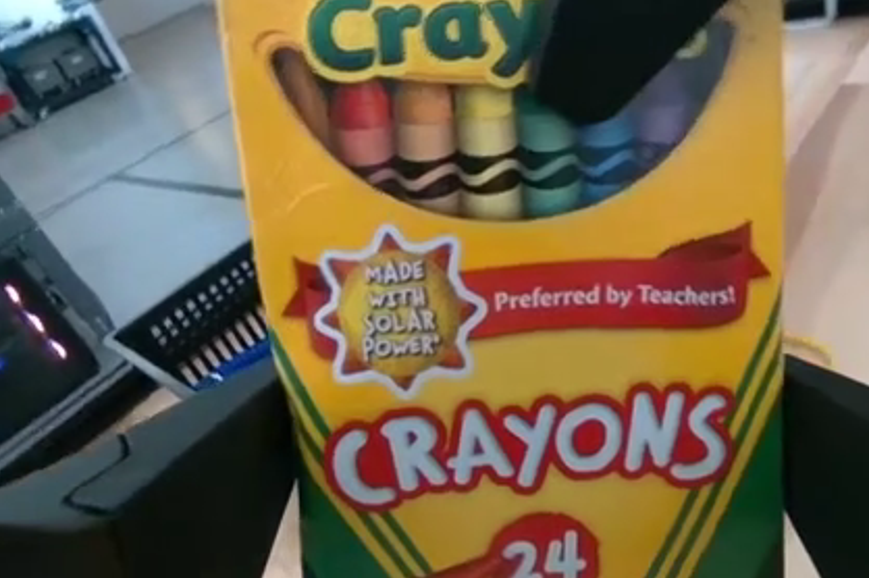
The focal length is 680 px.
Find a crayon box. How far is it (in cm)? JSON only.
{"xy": [518, 263], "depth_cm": 8.4}
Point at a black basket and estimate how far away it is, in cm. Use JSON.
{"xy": [196, 337], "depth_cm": 34.2}
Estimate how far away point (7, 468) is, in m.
0.318
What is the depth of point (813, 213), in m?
0.306
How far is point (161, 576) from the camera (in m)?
0.066
